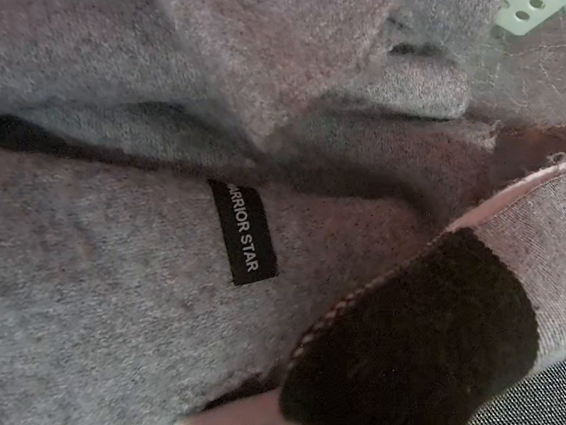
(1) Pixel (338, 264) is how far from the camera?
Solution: 0.205 metres from the camera.
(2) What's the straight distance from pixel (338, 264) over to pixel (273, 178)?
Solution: ~0.049 metres
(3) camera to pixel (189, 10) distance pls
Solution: 0.169 metres, roughly.
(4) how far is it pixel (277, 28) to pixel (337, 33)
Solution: The distance is about 0.024 metres.
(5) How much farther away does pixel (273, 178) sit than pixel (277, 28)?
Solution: Pixel (273, 178) sits 0.040 metres further back.
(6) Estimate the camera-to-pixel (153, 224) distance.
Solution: Roughly 0.201 metres from the viewpoint.
